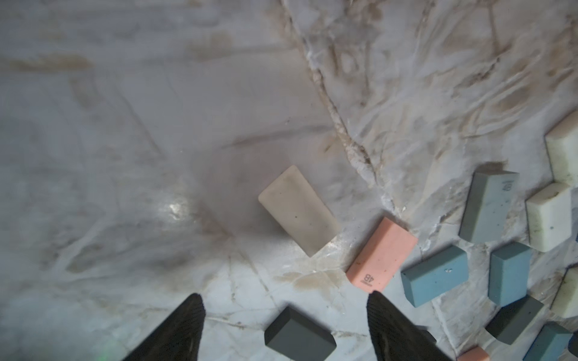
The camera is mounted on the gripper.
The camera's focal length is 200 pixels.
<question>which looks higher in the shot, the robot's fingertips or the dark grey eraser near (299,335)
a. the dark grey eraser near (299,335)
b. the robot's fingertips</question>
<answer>b</answer>
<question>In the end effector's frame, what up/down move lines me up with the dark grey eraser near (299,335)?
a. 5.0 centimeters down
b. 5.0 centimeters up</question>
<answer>a</answer>
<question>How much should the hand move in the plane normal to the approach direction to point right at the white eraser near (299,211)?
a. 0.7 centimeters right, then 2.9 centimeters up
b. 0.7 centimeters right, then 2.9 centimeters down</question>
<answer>a</answer>
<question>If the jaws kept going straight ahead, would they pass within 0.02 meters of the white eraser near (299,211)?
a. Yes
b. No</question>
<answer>b</answer>
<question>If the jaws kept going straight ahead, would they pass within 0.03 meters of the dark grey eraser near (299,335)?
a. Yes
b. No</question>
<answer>b</answer>
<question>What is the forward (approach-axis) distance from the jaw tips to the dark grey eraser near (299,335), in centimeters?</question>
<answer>1.4 centimeters</answer>
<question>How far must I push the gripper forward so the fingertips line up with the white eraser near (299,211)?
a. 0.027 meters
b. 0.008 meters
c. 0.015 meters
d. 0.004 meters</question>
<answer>a</answer>
